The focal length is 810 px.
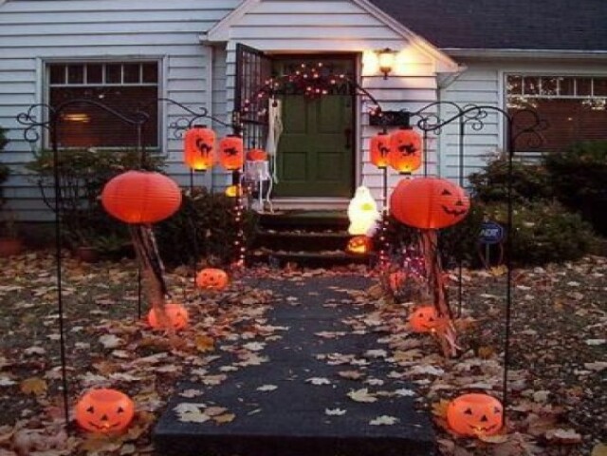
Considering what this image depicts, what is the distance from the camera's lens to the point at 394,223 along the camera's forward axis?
8859 mm

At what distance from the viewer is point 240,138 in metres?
8.85

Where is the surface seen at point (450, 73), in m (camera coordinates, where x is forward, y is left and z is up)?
(10.87, -1.99, 2.08)

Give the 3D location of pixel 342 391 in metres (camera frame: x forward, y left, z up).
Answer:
(4.43, -0.22, -0.90)

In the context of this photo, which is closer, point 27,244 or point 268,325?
point 268,325

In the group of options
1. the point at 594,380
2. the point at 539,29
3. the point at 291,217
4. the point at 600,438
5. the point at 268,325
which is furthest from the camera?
the point at 539,29

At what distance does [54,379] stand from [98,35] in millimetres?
8067

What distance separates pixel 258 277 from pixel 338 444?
4.99 meters

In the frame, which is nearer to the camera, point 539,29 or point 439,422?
point 439,422

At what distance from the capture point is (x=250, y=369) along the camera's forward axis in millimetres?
4910

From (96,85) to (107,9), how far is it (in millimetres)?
1122

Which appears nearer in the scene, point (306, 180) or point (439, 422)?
point (439, 422)

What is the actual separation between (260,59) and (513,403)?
7.34m

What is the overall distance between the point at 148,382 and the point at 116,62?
8.11 metres

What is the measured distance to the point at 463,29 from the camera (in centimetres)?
1240

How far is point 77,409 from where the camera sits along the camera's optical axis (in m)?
4.03

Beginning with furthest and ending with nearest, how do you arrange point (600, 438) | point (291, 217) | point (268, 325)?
point (291, 217) → point (268, 325) → point (600, 438)

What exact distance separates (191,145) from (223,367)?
380cm

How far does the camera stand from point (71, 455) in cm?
372

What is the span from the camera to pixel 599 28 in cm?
1249

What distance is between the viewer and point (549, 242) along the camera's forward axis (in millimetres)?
9211

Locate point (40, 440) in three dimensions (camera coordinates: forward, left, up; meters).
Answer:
(3.82, 1.25, -1.00)

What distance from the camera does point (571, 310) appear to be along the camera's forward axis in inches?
260
